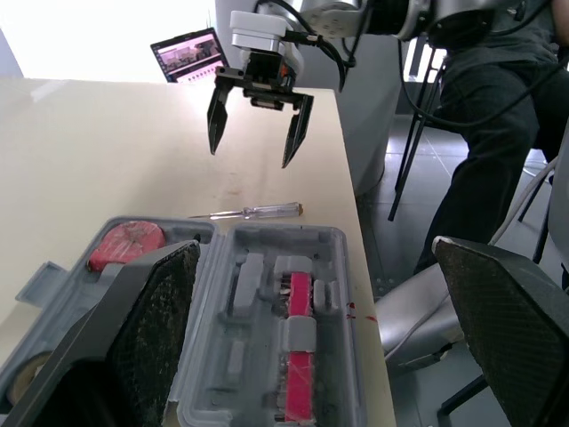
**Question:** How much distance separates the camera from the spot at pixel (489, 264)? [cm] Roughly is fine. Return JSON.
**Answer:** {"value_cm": 8}

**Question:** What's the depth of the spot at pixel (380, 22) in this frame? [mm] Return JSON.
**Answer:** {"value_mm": 369}

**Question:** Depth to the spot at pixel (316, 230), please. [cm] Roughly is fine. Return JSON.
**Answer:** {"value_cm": 34}

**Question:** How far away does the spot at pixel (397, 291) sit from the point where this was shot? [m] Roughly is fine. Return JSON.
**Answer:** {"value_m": 0.48}

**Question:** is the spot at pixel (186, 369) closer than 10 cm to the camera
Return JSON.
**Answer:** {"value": false}

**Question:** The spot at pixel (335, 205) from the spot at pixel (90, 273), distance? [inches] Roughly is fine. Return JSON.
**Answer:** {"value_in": 10}

